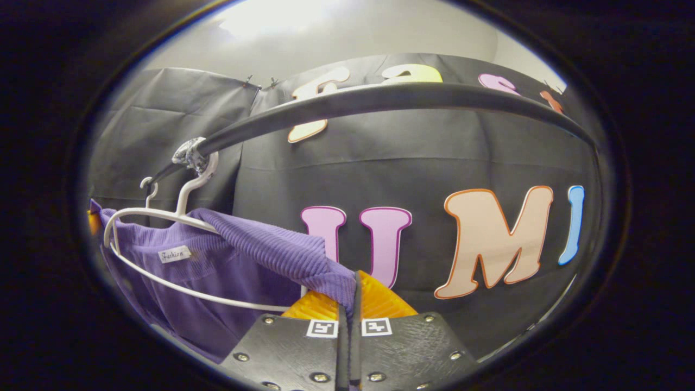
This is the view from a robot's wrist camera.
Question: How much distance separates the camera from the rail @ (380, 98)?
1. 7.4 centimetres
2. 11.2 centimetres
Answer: 1.

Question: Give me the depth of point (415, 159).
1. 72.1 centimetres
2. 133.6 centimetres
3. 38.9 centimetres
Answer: 3.

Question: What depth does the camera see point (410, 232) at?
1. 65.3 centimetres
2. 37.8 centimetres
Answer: 2.

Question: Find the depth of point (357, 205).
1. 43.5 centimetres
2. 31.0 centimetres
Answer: 1.

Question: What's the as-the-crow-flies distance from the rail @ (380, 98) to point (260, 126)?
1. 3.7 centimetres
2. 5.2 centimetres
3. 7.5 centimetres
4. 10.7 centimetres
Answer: 3.

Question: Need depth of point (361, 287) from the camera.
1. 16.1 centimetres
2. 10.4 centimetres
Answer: 2.

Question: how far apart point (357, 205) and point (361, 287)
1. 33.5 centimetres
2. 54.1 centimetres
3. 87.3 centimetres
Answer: 1.

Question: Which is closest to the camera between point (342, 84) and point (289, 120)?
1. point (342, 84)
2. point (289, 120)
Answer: 2.

